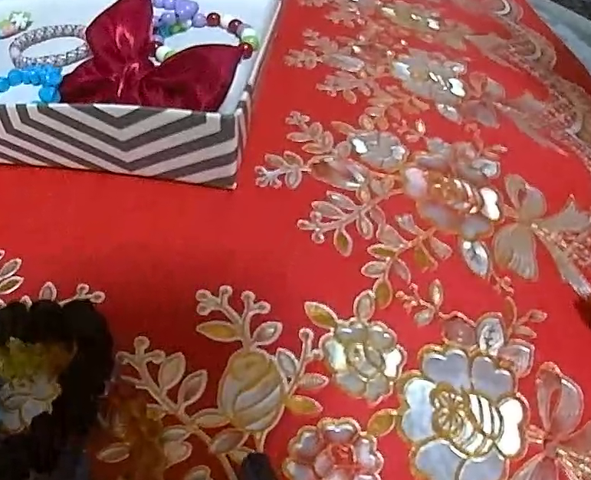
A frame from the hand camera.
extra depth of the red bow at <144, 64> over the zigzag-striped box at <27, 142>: 0.03 m.
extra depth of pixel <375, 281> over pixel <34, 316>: 0.04 m.
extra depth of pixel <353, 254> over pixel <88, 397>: 0.06 m.
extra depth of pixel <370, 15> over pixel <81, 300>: 0.19 m.
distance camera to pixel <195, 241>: 0.17 m.
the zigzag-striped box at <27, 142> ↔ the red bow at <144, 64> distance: 0.07 m.
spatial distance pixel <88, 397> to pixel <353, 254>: 0.11 m.
